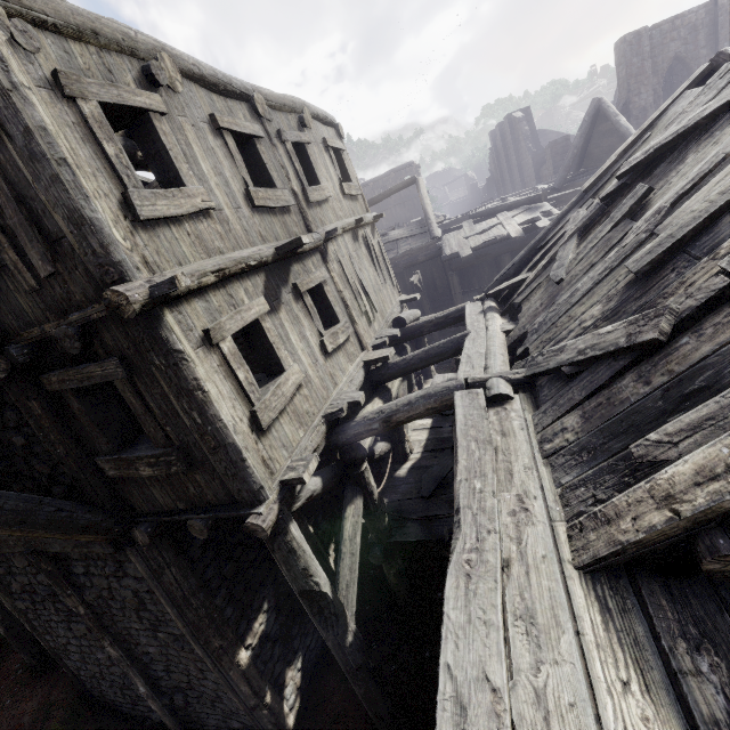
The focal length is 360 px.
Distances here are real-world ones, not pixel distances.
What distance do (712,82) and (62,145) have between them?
8.61 metres

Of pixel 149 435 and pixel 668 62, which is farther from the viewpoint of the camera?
pixel 668 62

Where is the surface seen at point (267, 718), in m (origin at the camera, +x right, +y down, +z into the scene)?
(-1.69, 6.13, 6.34)

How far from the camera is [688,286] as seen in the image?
11.0ft

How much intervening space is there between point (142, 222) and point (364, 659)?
642cm

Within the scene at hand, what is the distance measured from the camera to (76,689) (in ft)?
28.7

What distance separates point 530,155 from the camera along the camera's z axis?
94.4ft

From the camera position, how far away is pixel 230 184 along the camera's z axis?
557 cm

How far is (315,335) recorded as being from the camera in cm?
662

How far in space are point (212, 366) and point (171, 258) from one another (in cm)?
132

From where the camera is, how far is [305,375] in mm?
5848

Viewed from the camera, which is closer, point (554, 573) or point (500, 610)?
point (500, 610)

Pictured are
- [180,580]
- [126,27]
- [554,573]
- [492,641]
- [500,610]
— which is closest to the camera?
[492,641]

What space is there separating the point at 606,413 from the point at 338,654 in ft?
15.7

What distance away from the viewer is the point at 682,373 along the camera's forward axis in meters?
2.82

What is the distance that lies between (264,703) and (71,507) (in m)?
4.78

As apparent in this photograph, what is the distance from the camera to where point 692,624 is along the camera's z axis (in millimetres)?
2094

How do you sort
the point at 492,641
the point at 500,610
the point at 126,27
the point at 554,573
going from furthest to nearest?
the point at 126,27 > the point at 554,573 > the point at 500,610 > the point at 492,641

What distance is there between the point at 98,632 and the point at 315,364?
6.23m

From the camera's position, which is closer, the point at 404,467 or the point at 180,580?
the point at 180,580

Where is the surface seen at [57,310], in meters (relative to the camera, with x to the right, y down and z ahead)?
(-3.34, -0.59, 3.96)

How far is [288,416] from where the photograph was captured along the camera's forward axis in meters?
5.31

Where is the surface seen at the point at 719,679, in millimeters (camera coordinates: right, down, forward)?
(1809, 1605, 1864)
